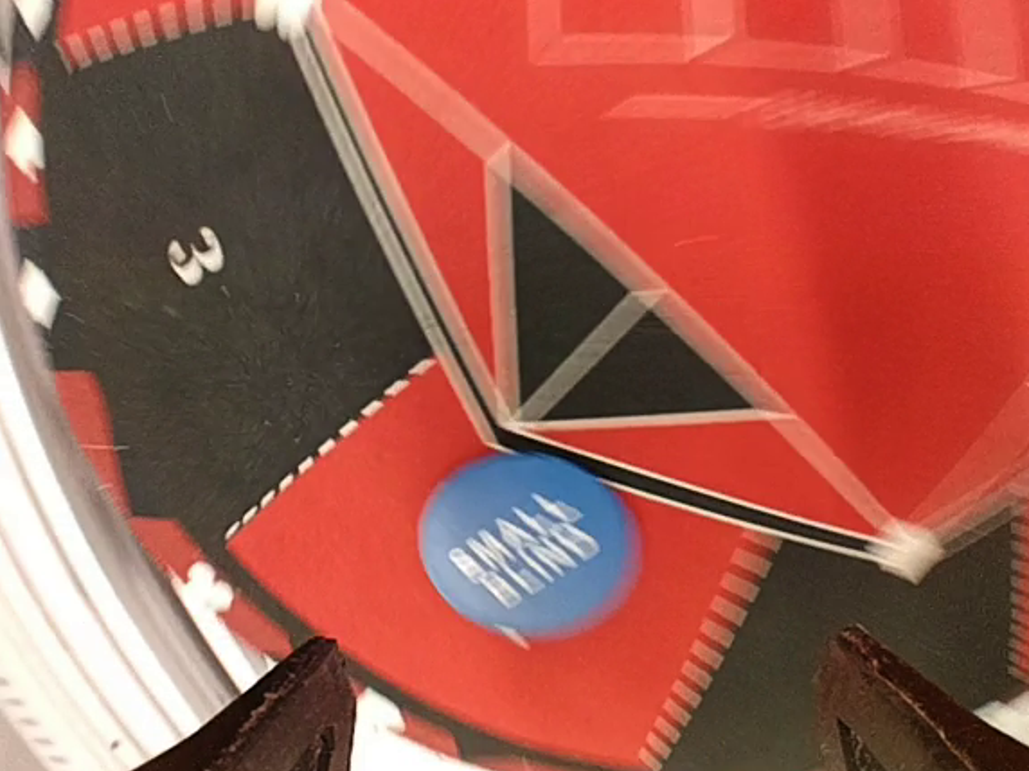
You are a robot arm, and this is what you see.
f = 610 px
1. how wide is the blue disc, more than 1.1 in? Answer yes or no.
yes
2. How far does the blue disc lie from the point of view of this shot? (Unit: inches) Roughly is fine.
5 in
